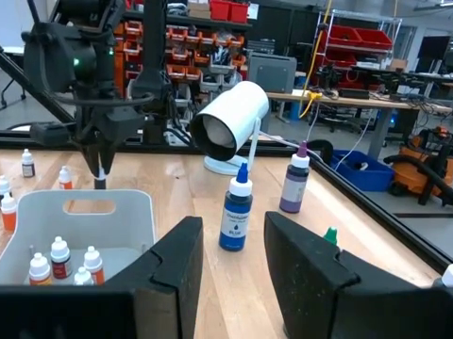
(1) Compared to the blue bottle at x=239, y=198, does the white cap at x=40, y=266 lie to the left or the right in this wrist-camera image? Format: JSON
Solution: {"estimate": "left"}
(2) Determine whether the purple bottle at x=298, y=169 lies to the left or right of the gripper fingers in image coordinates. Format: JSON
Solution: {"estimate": "right"}
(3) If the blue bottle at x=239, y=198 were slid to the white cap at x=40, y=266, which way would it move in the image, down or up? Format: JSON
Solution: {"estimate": "down"}
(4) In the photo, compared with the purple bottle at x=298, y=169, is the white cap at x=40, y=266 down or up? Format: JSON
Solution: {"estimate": "down"}
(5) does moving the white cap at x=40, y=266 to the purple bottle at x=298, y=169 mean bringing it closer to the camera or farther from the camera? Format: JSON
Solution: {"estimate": "farther"}
